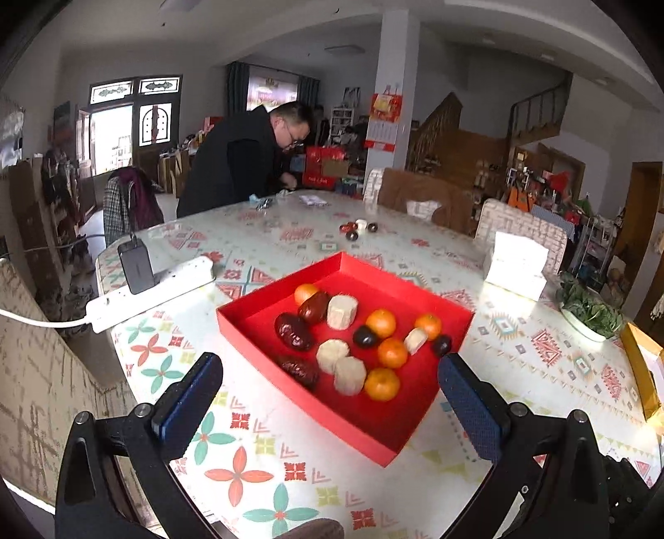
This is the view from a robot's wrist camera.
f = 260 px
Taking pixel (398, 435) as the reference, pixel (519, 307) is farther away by 0.2m.
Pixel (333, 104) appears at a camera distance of 5.7m.
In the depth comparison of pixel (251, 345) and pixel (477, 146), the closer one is pixel (251, 345).
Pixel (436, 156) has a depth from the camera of 3.5m.
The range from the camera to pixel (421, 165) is 3.5m.
